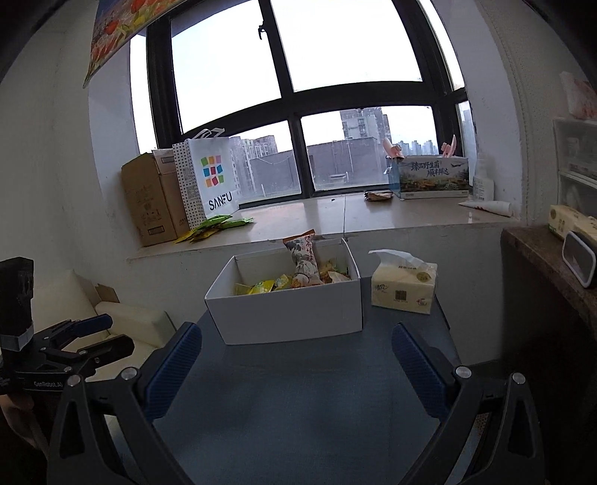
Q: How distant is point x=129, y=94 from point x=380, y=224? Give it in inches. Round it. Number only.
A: 51
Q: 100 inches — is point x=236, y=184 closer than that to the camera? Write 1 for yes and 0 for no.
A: 1
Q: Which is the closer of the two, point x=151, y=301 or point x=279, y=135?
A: point x=151, y=301
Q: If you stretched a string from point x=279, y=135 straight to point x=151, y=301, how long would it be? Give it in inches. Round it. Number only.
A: 39
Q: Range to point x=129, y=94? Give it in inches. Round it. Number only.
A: 28
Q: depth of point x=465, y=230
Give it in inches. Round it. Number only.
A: 18
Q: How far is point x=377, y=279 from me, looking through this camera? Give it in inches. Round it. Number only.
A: 17
